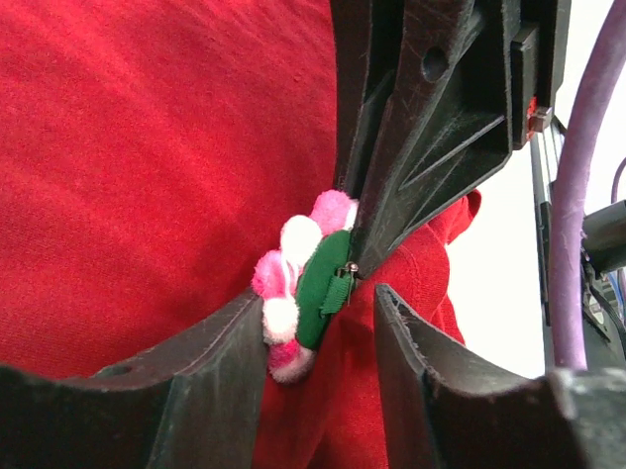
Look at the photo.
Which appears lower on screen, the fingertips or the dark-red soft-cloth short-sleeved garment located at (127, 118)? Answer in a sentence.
In the photo, the fingertips appear lower than the dark-red soft-cloth short-sleeved garment located at (127, 118).
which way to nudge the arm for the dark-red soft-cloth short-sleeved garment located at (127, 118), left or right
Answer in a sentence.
The side of the gripper that the dark-red soft-cloth short-sleeved garment located at (127, 118) is on is the left.
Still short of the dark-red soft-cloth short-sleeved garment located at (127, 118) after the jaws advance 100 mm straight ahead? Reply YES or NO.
NO
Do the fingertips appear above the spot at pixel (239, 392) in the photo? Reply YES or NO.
YES.
